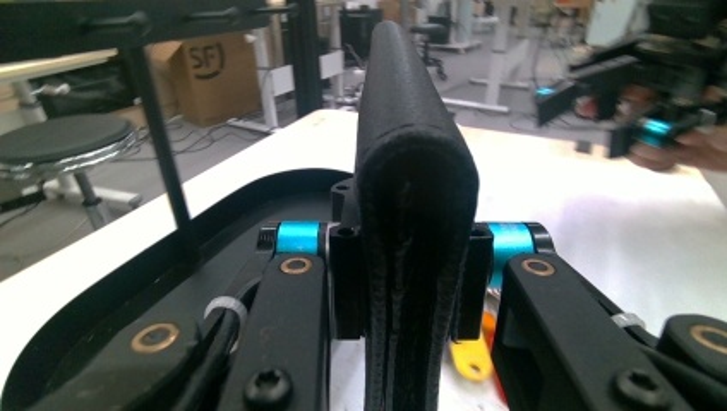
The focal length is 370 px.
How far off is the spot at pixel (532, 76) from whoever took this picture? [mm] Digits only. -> 3193
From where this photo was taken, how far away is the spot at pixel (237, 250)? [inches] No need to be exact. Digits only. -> 13
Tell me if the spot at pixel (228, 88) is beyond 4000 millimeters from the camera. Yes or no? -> No
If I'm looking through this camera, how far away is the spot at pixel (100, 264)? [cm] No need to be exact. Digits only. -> 33
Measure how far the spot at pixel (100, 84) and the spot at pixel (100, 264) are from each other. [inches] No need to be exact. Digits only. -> 93
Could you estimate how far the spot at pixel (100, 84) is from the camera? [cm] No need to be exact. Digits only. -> 216
